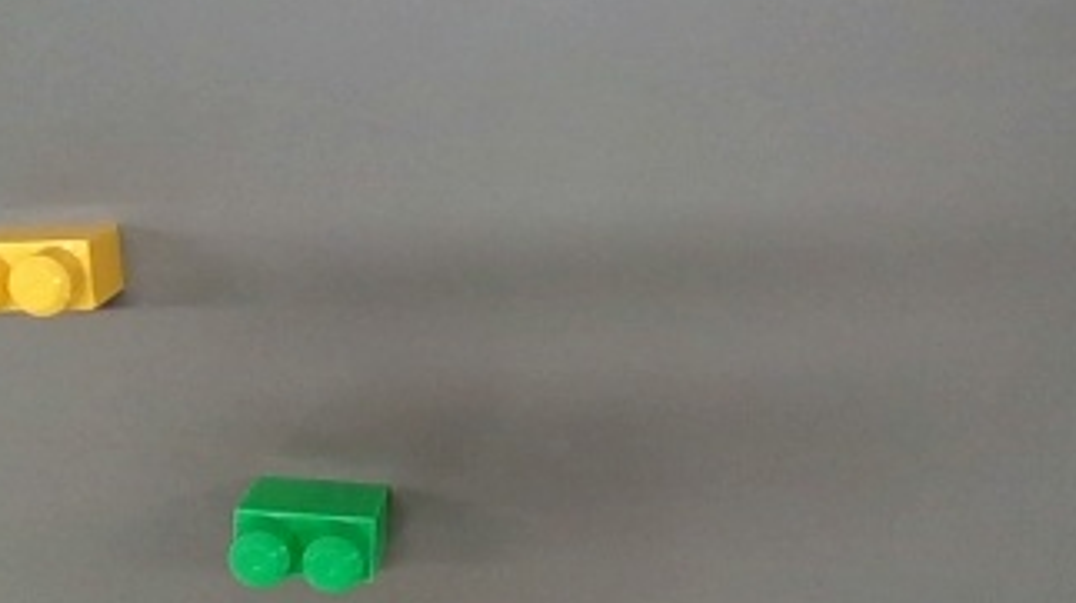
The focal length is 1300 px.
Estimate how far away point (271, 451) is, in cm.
60.1
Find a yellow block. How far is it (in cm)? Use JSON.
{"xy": [41, 271], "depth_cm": 53.5}
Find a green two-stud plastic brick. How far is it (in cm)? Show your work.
Location: (298, 528)
Edges: (235, 530), (385, 538)
Span in pixels = √((385 − 235)² + (538 − 530)²) = 150 px
Real span ≈ 6.5 cm
Depth = focal length × real span ÷ span in pixels = 1300 × 6.5 ÷ 150 = 56.3 cm
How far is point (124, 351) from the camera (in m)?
0.591
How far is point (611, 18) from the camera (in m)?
0.564
